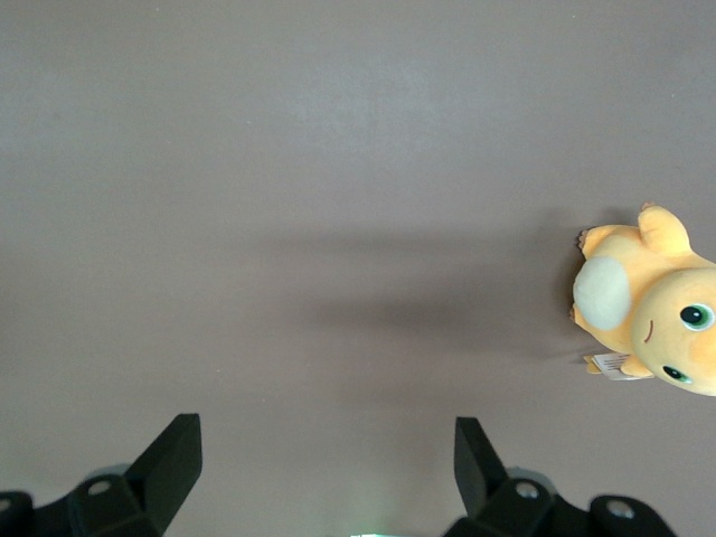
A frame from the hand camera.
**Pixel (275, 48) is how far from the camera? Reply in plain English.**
It's roughly 0.510 meters from the lens.

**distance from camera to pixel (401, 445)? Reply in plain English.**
Roughly 0.649 meters.

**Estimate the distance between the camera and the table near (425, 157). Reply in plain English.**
About 0.537 meters from the camera.

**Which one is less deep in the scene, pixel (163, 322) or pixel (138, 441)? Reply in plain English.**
Pixel (163, 322) is in front.

